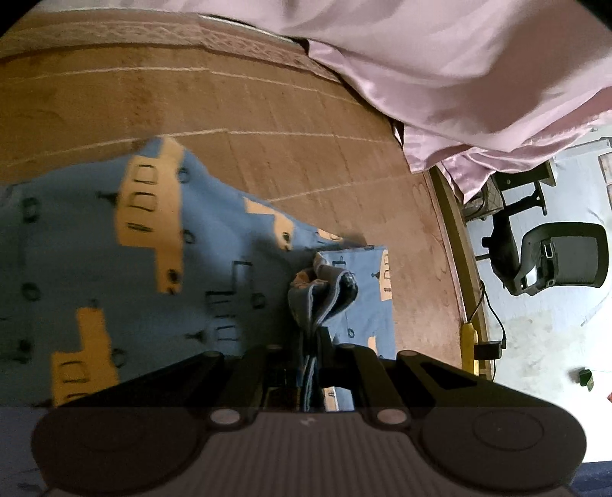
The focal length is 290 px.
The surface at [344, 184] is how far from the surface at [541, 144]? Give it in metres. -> 0.641
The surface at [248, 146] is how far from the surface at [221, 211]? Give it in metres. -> 0.074
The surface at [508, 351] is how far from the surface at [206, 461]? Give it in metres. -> 2.558
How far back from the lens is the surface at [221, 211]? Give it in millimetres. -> 185
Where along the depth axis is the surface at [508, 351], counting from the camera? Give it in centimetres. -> 179.2
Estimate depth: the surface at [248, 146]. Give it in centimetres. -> 22.6
